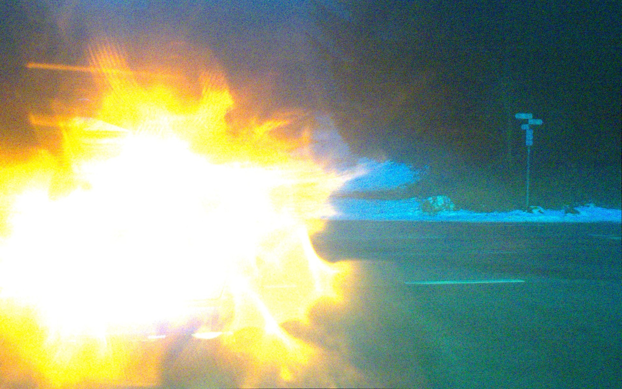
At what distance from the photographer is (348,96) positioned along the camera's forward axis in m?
50.9

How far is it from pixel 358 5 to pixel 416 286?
1367 inches

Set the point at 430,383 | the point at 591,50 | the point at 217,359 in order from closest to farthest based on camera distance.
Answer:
the point at 430,383 → the point at 217,359 → the point at 591,50

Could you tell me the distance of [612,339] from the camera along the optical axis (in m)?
9.62

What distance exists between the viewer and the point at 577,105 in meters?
41.4

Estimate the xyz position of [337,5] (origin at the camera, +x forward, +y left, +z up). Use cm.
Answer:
(4939, -125, 817)

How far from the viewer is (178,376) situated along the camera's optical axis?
26.0 feet

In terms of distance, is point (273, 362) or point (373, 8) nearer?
point (273, 362)

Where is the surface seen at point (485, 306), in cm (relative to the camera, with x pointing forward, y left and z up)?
(1179, -188, -122)

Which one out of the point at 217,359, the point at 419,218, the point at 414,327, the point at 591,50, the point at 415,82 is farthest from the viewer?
the point at 415,82

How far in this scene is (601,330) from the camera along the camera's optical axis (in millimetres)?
10079

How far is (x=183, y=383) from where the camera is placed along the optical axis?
7.71 m

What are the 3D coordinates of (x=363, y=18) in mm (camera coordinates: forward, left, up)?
(47261, -2322, 7256)

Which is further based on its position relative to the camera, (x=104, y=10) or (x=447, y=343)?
(x=104, y=10)

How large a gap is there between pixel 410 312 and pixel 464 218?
20.0 m

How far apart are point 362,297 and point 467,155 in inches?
1373

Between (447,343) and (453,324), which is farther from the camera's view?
(453,324)

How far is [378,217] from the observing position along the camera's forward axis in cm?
3202

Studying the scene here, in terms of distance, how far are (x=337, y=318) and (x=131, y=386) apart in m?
3.49

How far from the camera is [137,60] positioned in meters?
7.74

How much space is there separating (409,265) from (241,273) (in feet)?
26.2

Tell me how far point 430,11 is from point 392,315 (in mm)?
35082

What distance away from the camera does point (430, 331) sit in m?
9.89
